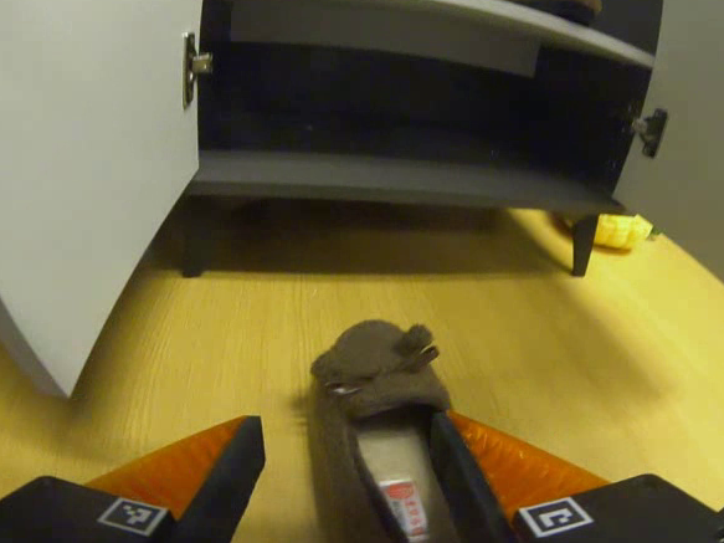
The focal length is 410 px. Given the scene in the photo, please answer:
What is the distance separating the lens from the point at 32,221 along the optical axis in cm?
10.1

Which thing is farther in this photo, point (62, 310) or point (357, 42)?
point (357, 42)

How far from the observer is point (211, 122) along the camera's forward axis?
438 mm

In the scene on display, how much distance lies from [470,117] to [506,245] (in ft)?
0.796

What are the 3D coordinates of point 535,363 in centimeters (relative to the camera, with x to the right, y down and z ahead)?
(16.1, 10.0, 33.7)

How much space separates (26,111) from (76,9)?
0.171 feet

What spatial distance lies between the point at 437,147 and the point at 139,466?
455 millimetres

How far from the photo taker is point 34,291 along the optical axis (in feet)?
0.346

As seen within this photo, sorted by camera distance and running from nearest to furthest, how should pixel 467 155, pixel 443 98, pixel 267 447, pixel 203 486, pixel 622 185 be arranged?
pixel 203 486
pixel 267 447
pixel 622 185
pixel 467 155
pixel 443 98

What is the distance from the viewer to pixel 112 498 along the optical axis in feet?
0.244

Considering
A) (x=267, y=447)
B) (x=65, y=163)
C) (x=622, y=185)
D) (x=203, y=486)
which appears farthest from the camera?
(x=622, y=185)

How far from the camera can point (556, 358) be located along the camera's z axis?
1.126ft

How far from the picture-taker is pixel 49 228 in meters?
0.112

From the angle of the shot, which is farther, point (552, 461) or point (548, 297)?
point (548, 297)

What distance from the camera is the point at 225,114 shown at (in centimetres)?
47.0

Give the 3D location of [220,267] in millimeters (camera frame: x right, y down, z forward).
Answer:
(-150, -2, 403)

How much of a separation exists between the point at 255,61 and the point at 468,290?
439mm

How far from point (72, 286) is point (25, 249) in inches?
1.53

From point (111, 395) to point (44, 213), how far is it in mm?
214

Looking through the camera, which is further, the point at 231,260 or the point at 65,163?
the point at 231,260

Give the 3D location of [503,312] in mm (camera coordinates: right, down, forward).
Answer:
(147, 51, 395)

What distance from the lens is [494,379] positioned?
31.9cm

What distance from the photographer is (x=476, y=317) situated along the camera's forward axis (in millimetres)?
384
